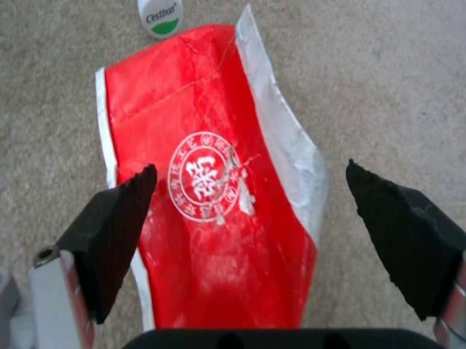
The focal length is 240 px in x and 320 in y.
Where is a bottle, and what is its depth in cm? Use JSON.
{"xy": [160, 16], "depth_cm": 17.8}
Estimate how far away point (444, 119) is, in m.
0.227
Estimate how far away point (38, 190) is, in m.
0.143
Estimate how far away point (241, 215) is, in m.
0.131
